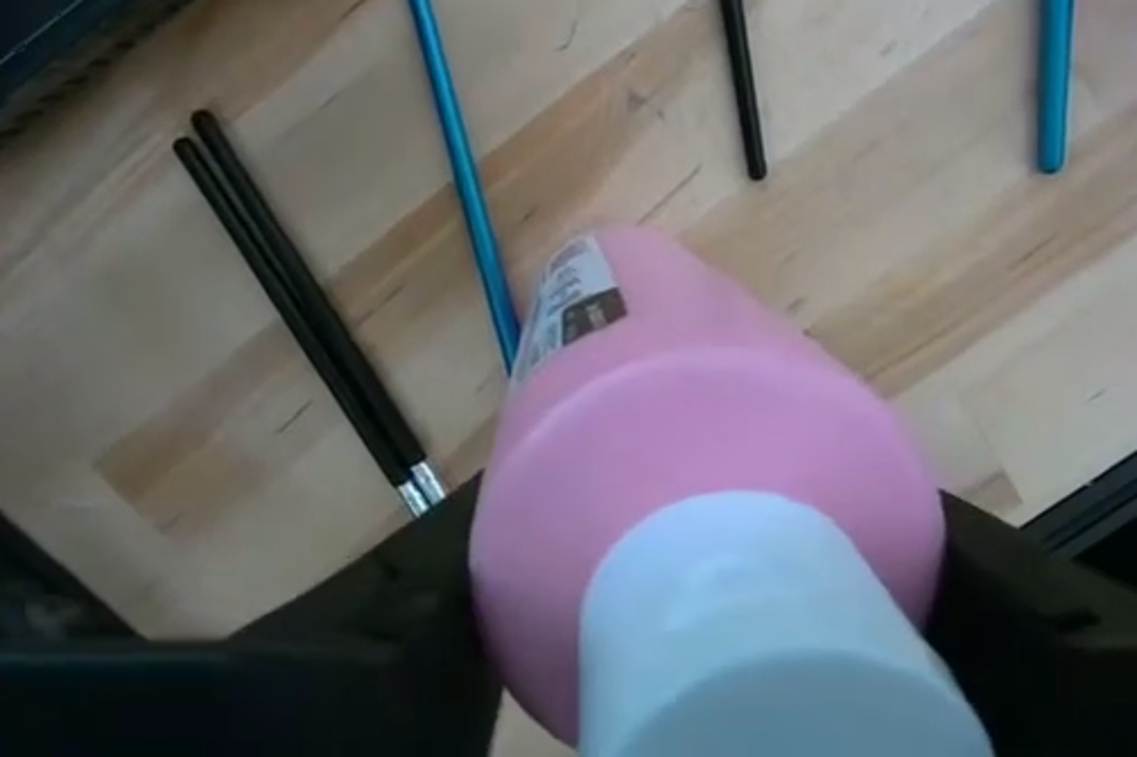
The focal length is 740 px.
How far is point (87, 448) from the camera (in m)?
0.203
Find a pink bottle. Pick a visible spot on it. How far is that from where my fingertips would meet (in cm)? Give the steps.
Where the fingertips would meet: at (678, 484), depth ≈ 11.0 cm
Pink bottle: at (710, 523), depth ≈ 6.8 cm
Forward = object depth - fingertip depth = 6.8 - 11.0 = -4.2 cm
Right of the fingertips ≈ -0.1 cm
Down from the fingertips ≈ -0.4 cm
Distance = √(forward² + right² + down²) = √((-4.2)² + (-0.1)² + (-0.4)²) = 4.2 cm
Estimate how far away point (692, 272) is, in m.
0.124
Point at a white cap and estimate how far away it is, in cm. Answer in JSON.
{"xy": [756, 656], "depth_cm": 4.9}
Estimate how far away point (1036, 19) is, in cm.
18.8
